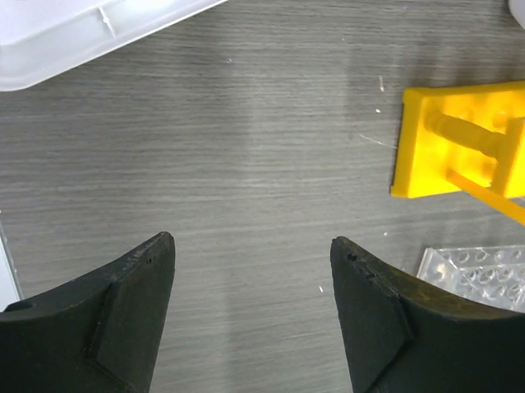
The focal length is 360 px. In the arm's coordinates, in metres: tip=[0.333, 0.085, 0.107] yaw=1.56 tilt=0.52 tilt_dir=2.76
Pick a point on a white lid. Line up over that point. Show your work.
White lid: at (3, 42)
Where the gripper would land: (224, 170)
Error right in the image ≈ -0.106 m
Error up in the image ≈ 0.077 m
Image right, in the arm's axes = (cos(yaw), sin(yaw)) = (cos(1.56), sin(1.56)) = (0.011, 1.000)
Image up, in the arm's axes = (-sin(yaw), cos(yaw)) = (-1.000, 0.011)
Move = error right × image right + error up × image up = -0.106 × (0.011, 1.000) + 0.077 × (-1.000, 0.011) = (-0.078, -0.105) m
New position = tip + move = (0.333, 0.085) + (-0.078, -0.105) = (0.255, -0.020) m
Distance to move = √((-0.078)² + (-0.105)²) = 0.131 m
Lined up before moving (within 0.02 m)? 0.131 ≥ 0.02, so no
